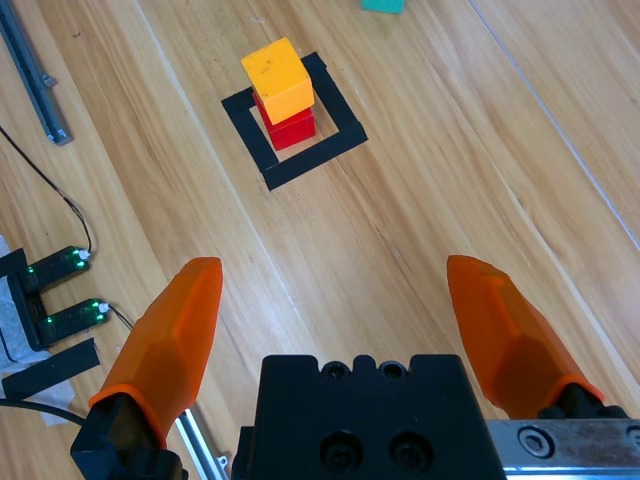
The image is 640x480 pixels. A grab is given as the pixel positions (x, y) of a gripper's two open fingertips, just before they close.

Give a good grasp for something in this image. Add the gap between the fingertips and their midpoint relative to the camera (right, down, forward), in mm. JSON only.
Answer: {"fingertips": [[246, 107], [317, 78]], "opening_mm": 63, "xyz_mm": [-30, -126, 317]}

